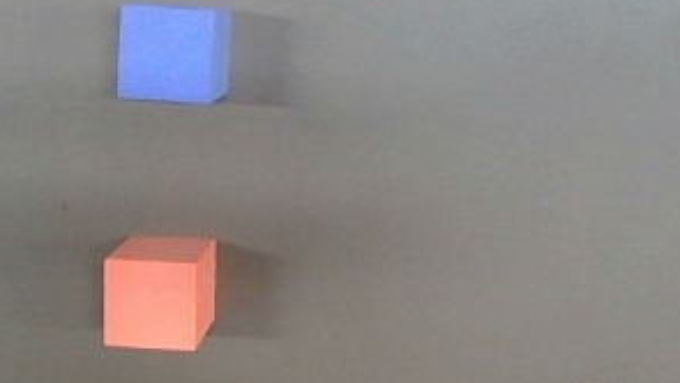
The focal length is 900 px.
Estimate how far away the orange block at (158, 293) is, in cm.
60.8
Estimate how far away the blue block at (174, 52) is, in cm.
57.7
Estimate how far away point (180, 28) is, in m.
0.564
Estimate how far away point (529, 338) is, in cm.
63.5
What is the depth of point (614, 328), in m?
0.631
